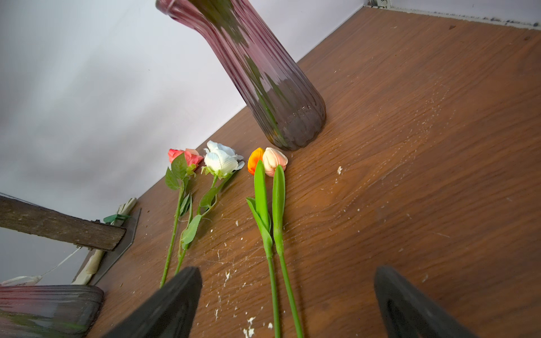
Q: How far must I translate sideways so my jaws align with the orange tulip at (256, 156), in cm? No need to be exact.
A: Looks like 4 centimetres to the left.
Q: Is the stem at (282, 261) within a radius of 5 centimetres around the gripper fingertips?
A: No.
Q: Is the gripper going to be short of the orange tulip at (256, 156) even after moving 40 centimetres in the direction it points?
A: No.
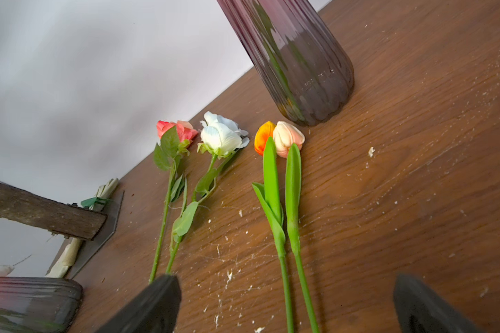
Q: How far must I translate sideways so my jaws align with the orange tulip at (266, 127), in cm? No need to be exact.
A: Looks like 2 centimetres to the left.
Q: Is the stem at (299, 262) within a radius of 20 centimetres around the gripper fingertips?
A: Yes.
Q: Is the gripper going to be short of the orange tulip at (266, 127) even after moving 9.6 centimetres in the direction it points?
A: Yes.
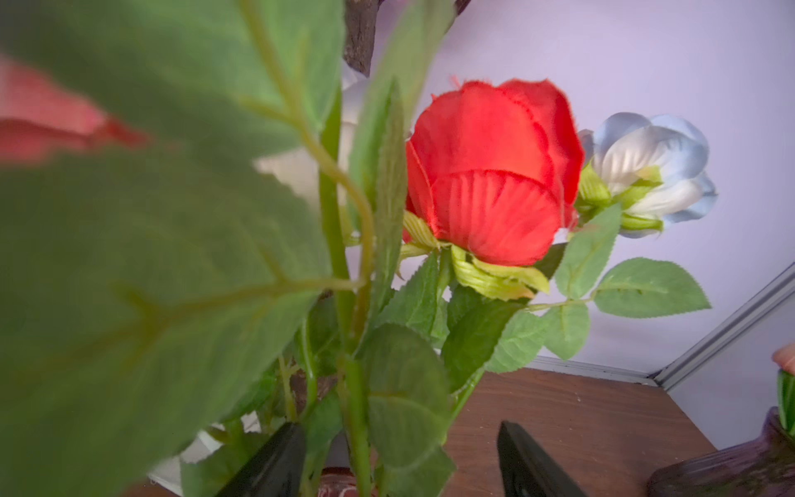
Q: How far must I translate sideways so my jaws align with the rose at (495, 154), in cm? No need to be exact.
A: Looks like 3 centimetres to the right.
Q: Is the gripper going to be short of the rose at (495, 154) even after moving 2.1 centimetres in the direction it points?
A: Yes.
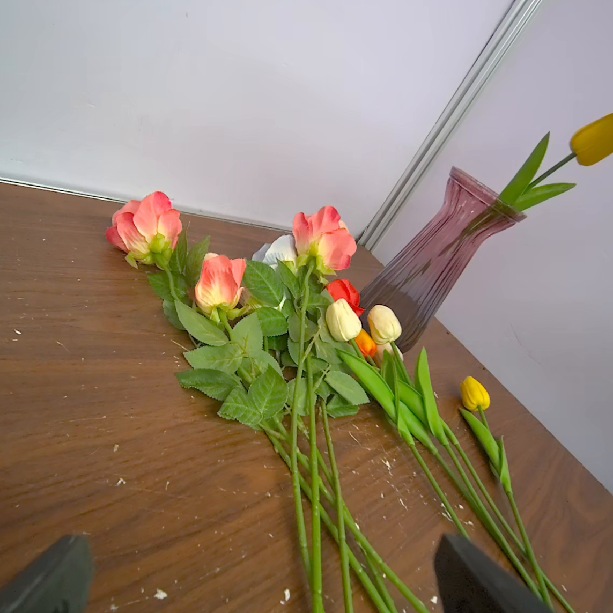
Q: How far must I translate sideways so my jaws align with the thin green rose stem at (339, 496), in cm? No need to be exact.
A: Looks like 6 centimetres to the right.
Q: Is the gripper going to be short of the thin green rose stem at (339, 496) even after moving 8 centimetres in the direction it points?
A: Yes.
